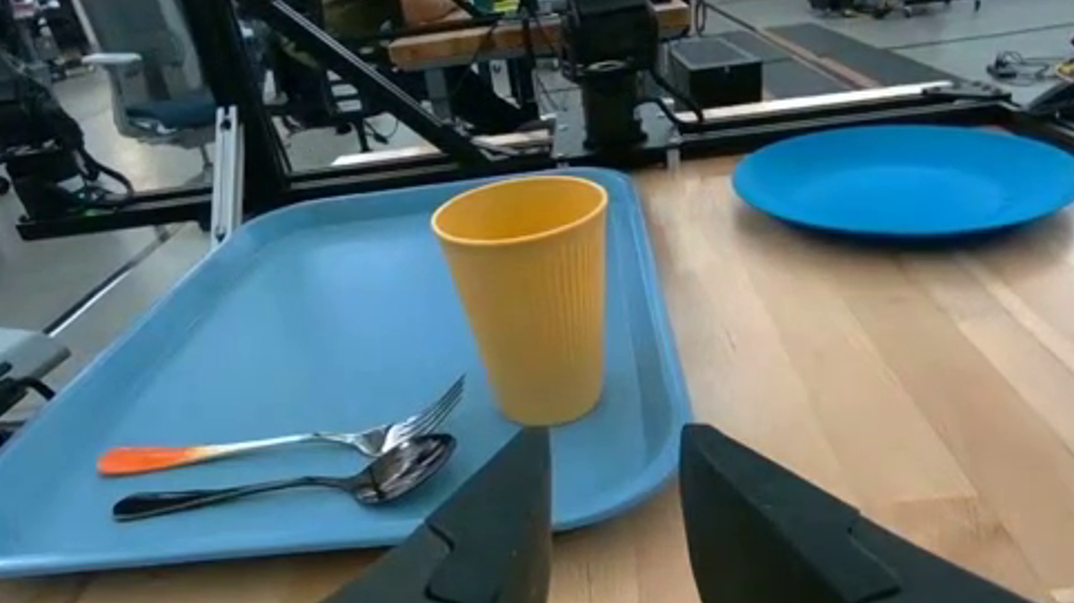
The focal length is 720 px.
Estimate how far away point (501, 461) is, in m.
0.090
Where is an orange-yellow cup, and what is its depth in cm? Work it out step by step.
Position in the image: (550, 366)
Edge pixels: (463, 300), (603, 300)
Span in the image = 603 - 463 = 140 px
Real span ≈ 6.5 cm
Distance = focal length · real span / span in the image = 720 · 6.5 / 140 = 33.4 cm
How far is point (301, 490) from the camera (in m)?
0.339
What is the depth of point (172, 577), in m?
0.307
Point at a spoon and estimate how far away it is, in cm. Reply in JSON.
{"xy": [416, 459], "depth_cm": 32.8}
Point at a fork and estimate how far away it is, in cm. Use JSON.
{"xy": [372, 441], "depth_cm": 35.3}
